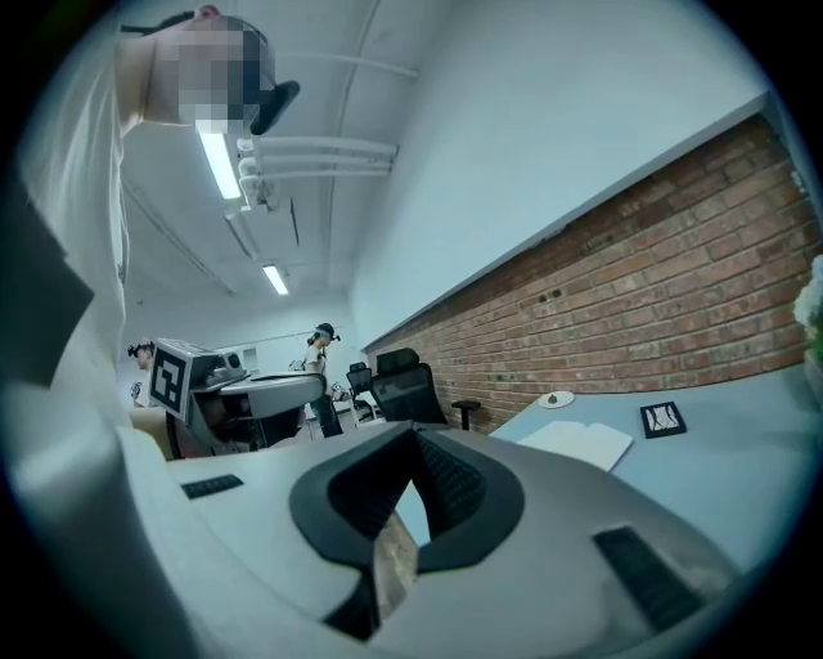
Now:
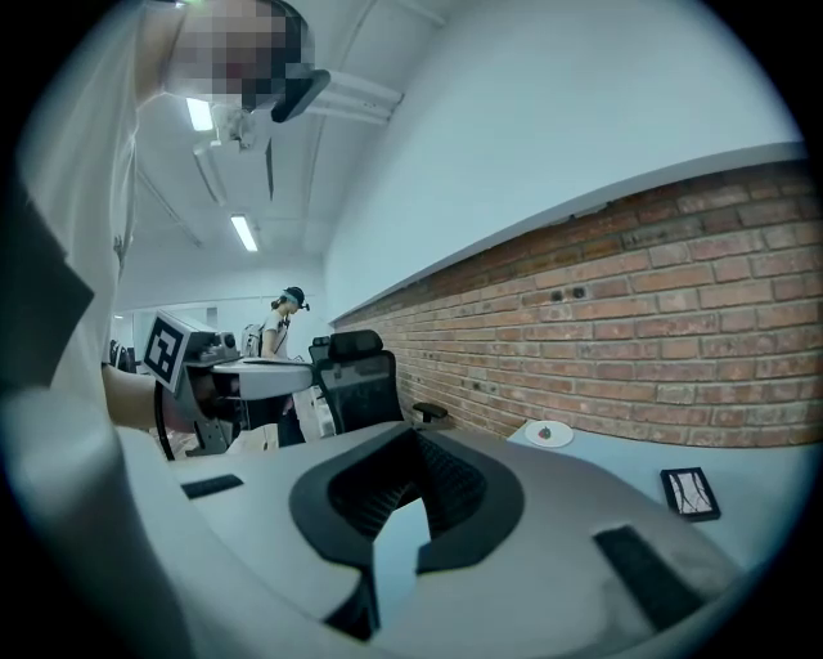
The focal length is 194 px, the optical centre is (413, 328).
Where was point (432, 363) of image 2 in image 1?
[462, 367]
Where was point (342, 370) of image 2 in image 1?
[385, 386]
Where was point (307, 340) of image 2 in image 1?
[344, 367]
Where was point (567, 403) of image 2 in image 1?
[567, 375]
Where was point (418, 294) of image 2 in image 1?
[441, 313]
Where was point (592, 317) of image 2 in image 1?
[569, 308]
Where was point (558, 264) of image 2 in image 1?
[539, 275]
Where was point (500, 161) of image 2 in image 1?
[485, 209]
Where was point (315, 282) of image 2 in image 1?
[343, 315]
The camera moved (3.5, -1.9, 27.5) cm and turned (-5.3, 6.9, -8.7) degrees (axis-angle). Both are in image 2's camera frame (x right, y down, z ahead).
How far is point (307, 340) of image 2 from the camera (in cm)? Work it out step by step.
Match in image 1: (344, 367)
Lens distortion: small
With the camera's turn undone = (344, 367) rotated by (5.3, -6.9, 8.7) degrees = (313, 337)
Disparity in x = 313 - 307 = 6 px, too small to triangulate
Depth ≈ 377.1 cm
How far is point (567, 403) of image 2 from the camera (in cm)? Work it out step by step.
Match in image 1: (567, 375)
Lens distortion: too large to triangulate
Depth ≈ 51.0 cm
